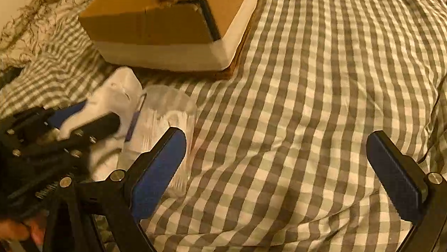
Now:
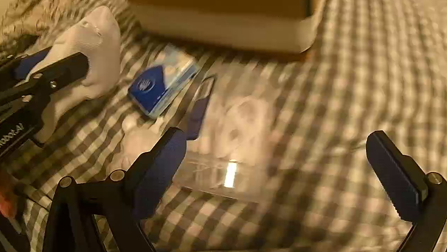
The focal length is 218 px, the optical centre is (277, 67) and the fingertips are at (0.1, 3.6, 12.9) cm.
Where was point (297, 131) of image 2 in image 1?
[214, 138]
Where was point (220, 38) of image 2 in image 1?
[160, 64]
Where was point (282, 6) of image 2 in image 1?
[194, 34]
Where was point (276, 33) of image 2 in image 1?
[197, 56]
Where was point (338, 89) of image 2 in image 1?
[251, 100]
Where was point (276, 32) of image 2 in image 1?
[198, 55]
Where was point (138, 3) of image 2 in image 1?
[96, 40]
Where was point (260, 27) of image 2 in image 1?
[184, 53]
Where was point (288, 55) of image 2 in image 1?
[214, 73]
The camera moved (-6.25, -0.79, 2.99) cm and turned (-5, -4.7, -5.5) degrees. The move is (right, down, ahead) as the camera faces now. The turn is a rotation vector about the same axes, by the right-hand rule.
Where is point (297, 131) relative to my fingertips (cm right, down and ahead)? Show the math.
Same point in image 1: (214, 138)
Lens distortion: too large to triangulate
Depth ≈ 16.5 cm
Right of the camera ≈ 1.6 cm
Down from the camera ≈ 5.1 cm
Offset = (right, down, depth) − fingertips = (1.6, 5.1, 16.5) − (0.1, 3.6, 12.9) = (1.5, 1.5, 3.6) cm
Would the fingertips close on that exact spot? no
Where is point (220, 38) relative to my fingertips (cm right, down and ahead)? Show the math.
Same point in image 1: (160, 64)
Lens distortion: too large to triangulate
Depth ≈ 21.1 cm
Right of the camera = (x − centre x) × depth ÷ focal length = (220 − 277) × 21.1 ÷ 218 = -5.5 cm
Down from the camera = (y − centre y) × depth ÷ focal length = (38 − 67) × 21.1 ÷ 218 = -2.8 cm
Offset = (right, down, depth) − fingertips = (-5.5, -2.8, 21.1) − (0.1, 3.6, 12.9) = (-5.6, -6.4, 8.2) cm
Would the fingertips close on that exact spot? no
